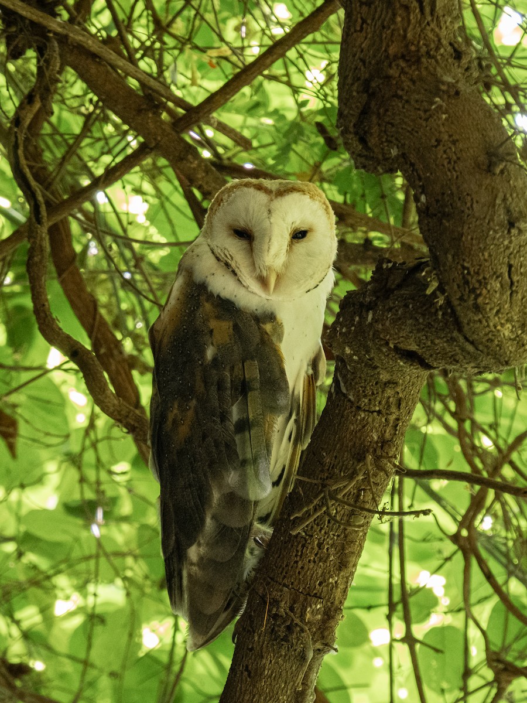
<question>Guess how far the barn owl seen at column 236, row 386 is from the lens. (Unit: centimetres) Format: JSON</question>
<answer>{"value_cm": 76.0}</answer>
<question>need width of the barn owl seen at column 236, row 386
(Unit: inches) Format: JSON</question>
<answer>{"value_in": 4.6}</answer>
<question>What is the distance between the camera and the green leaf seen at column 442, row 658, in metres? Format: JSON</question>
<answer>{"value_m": 0.962}</answer>
